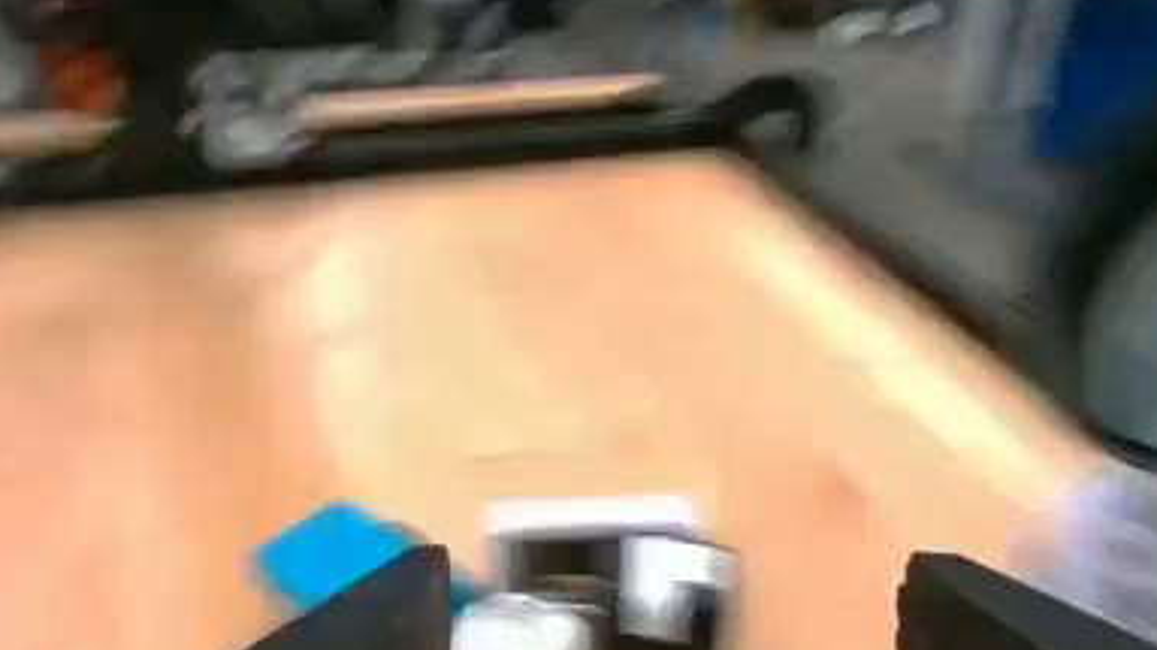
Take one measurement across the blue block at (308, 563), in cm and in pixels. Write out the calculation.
Real span ~ 3.8 cm
Opposite edges: (269, 588), (379, 520)
Span in the image = sqrt((379 - 269)**2 + (588 - 520)**2) = 129 px
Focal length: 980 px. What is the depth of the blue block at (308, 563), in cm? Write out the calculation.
Distance from the camera = focal length * real span / span in the image = 980 * 3.8 / 129 = 28.9 cm
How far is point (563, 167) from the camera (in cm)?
64.1
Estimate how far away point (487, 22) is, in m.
2.117
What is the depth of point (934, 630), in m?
0.095
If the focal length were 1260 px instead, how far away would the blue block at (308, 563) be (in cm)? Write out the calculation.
Distance from the camera = focal length * real span / span in the image = 1260 * 3.8 / 129 = 37.1 cm
